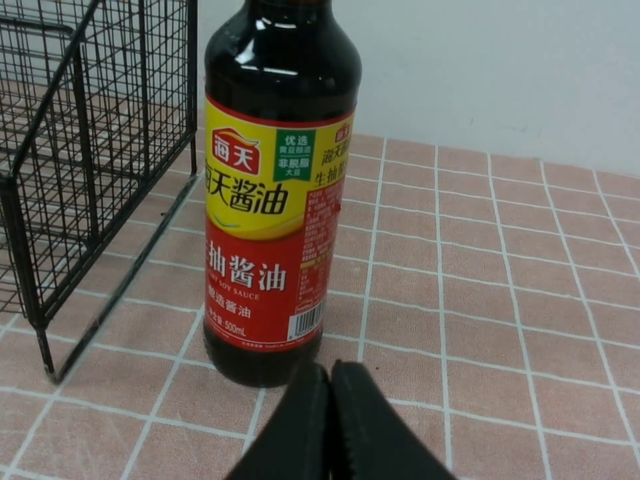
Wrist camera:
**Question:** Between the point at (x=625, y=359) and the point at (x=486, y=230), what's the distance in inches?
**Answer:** 5.8 inches

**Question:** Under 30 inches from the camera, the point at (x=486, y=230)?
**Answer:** Yep

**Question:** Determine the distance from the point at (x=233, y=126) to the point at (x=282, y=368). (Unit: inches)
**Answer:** 5.5 inches

